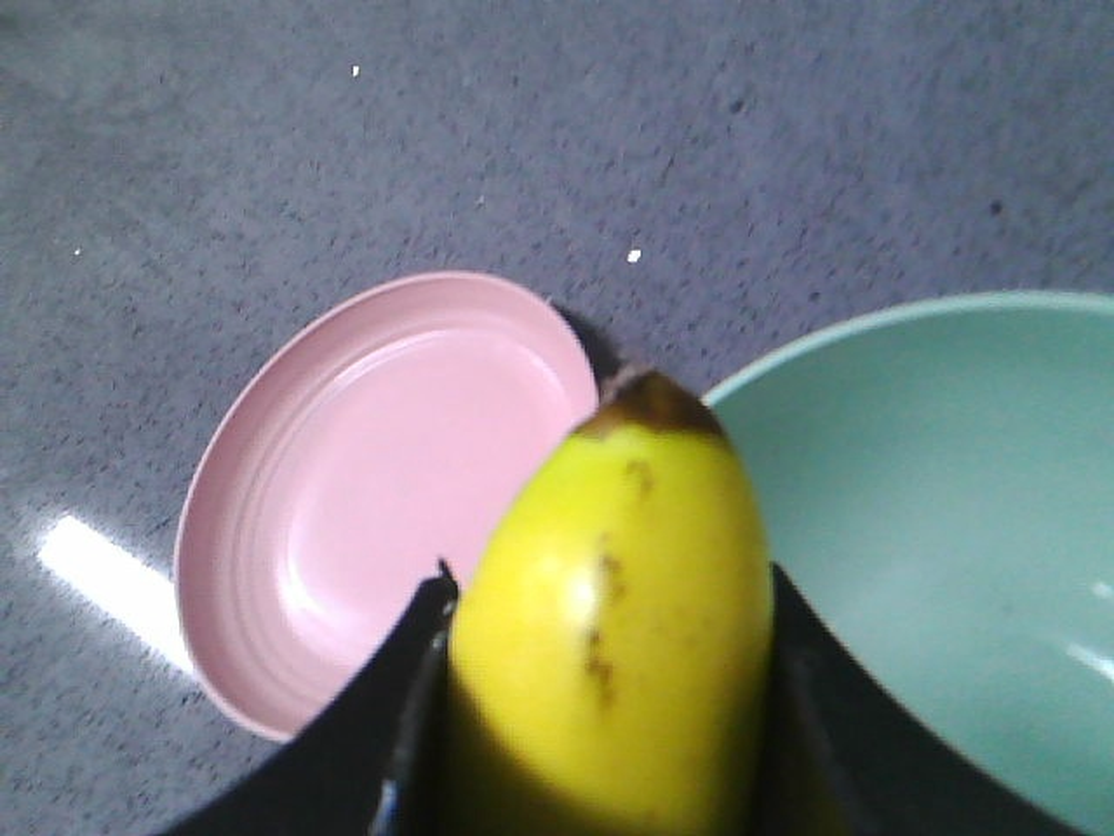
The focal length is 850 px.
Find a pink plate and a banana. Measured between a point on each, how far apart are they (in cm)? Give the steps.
Pink plate: at (369, 460), depth ≈ 38.2 cm
Banana: at (613, 622), depth ≈ 8.3 cm
Offset in the image plane ≈ 9.2 cm
Depth offset = 38.2 − 8.3 = 29.9 cm
Straight-line distance = √(offset in the image plane² + depth offset²) = √(9.2² + 29.9²) = 31.3 cm
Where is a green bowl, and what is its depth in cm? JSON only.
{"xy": [926, 443], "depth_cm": 22.8}
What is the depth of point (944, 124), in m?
0.352
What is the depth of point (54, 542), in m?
0.448
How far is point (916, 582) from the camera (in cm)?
24.7
